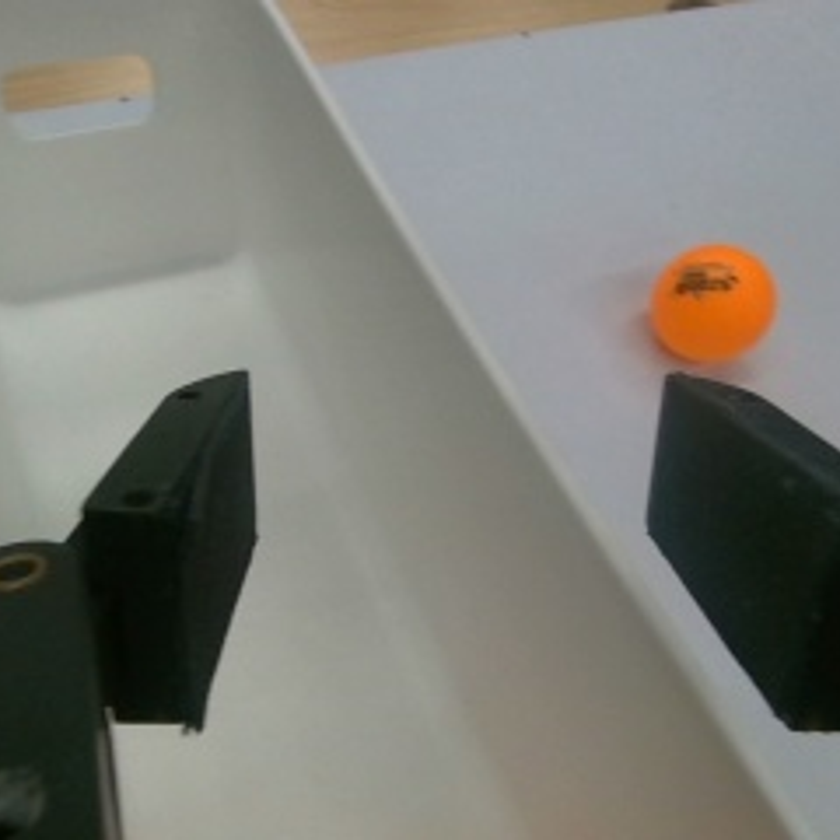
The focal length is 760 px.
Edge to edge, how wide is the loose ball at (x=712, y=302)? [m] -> About 0.038 m across.
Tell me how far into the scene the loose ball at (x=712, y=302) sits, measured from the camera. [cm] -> Estimated at 24.7 cm.
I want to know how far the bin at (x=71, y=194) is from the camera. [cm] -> 23.1 cm.
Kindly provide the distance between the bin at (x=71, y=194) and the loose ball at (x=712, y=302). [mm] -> 205 mm
